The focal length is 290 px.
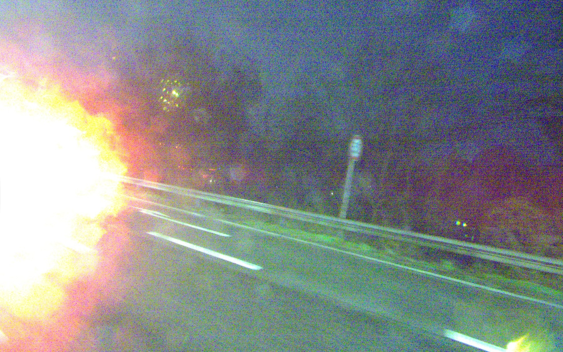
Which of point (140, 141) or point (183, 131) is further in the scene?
point (140, 141)

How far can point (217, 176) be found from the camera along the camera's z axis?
2001 centimetres

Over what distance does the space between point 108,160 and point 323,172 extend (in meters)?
16.8

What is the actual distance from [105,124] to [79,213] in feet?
60.2

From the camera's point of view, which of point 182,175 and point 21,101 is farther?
point 21,101

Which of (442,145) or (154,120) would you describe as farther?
(154,120)

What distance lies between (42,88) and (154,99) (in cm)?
3199

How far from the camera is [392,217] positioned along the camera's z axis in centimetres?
1204

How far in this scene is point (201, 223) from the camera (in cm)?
914

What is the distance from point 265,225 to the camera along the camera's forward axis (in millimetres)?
9618

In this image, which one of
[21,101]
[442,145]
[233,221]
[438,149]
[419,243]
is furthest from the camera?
[21,101]

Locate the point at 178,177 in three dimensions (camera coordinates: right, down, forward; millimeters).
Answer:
(-6219, -400, 17175)

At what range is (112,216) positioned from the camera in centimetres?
797

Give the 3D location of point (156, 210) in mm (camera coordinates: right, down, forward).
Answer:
(-4455, 896, 10215)

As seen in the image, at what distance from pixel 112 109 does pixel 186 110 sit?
22.1 feet

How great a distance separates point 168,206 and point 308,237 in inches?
241

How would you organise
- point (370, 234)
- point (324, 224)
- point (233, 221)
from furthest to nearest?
1. point (233, 221)
2. point (324, 224)
3. point (370, 234)

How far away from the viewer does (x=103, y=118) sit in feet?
73.2

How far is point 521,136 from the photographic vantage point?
15605 mm

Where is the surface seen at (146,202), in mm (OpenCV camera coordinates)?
(-5779, 762, 12243)

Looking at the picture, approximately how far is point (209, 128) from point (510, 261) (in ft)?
61.8

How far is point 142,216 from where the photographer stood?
8680 mm

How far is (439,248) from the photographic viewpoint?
706 centimetres
